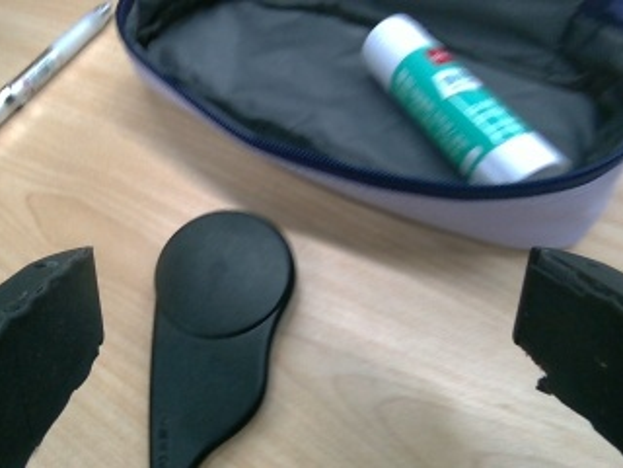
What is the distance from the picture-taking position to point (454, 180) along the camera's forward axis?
0.537 feet

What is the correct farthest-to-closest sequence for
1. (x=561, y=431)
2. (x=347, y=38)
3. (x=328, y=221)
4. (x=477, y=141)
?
(x=347, y=38) → (x=328, y=221) → (x=477, y=141) → (x=561, y=431)

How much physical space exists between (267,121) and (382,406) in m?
0.118

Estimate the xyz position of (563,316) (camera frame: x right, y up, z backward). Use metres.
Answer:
(0.045, -0.015, -0.079)

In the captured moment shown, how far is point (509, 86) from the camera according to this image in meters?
0.193

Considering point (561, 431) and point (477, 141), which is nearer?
point (561, 431)

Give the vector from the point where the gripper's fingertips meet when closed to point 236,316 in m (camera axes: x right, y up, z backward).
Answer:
(-0.022, -0.020, -0.019)

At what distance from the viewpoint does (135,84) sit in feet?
0.724

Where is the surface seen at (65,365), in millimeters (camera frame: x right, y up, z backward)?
(-43, -23, -70)

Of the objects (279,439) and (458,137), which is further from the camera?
(458,137)

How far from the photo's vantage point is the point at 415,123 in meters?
0.182

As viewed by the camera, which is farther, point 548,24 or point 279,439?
point 548,24

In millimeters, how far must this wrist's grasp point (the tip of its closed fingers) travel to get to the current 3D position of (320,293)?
44

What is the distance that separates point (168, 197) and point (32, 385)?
0.126 meters

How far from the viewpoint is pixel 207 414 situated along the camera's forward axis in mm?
121

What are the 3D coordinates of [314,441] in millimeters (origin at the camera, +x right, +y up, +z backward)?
(1, -63, -129)

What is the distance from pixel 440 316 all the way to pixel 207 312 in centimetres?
7.8

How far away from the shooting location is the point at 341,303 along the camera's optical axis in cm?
15.2

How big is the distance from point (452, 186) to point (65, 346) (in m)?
0.111

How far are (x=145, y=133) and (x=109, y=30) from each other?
9.9 cm

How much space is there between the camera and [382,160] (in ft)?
0.561

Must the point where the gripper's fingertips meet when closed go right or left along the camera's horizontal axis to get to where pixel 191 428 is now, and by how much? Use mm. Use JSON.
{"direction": "left", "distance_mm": 33}

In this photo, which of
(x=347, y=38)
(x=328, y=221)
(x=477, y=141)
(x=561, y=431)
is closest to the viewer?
(x=561, y=431)

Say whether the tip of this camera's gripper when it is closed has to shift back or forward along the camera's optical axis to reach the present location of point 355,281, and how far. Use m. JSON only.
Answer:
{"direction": "forward", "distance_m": 0.043}

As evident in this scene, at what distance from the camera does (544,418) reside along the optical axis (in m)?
0.131

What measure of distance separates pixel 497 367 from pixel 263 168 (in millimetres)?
116

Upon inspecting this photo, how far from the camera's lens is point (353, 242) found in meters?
0.164
